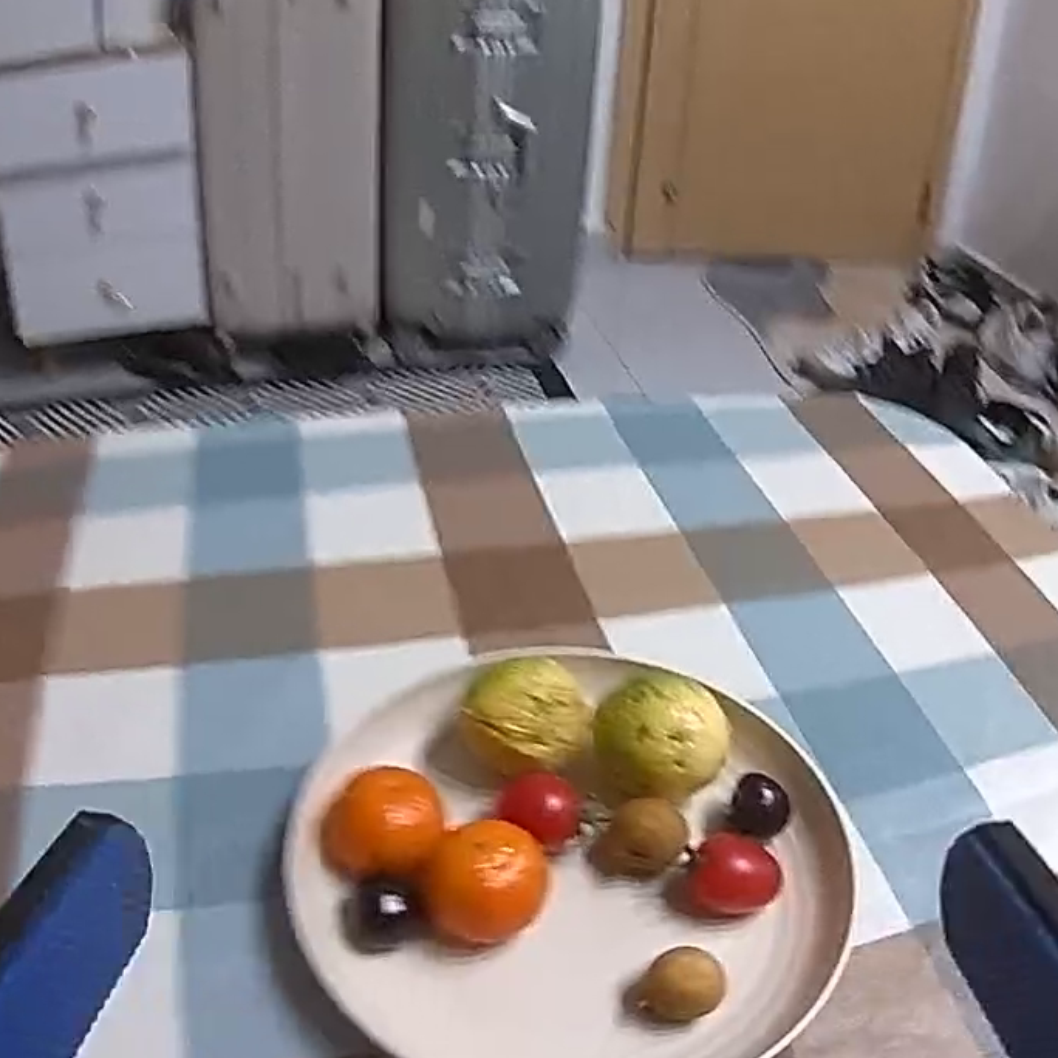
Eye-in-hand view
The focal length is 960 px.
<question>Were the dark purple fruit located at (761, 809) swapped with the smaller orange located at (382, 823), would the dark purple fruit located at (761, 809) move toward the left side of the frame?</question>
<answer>Yes</answer>
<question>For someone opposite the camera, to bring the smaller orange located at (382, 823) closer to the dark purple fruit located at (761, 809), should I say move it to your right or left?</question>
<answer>Left</answer>
